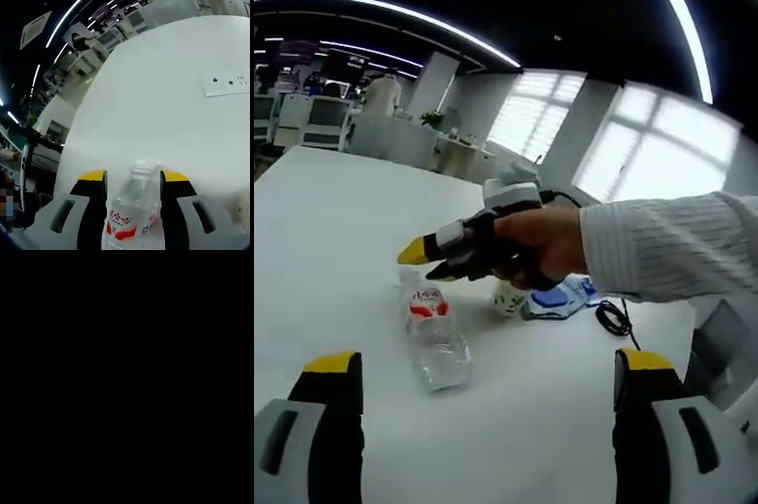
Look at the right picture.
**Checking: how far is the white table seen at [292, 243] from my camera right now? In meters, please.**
0.261 meters, roughly.

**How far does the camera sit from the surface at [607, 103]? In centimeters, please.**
Around 252.7 centimeters.

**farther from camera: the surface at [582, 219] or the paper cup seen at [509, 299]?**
My answer is the paper cup seen at [509, 299].

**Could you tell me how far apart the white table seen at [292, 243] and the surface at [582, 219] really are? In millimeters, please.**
Close to 412 millimeters.

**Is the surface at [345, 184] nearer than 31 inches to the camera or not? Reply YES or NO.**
YES

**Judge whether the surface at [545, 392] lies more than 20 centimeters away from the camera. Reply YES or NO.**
YES

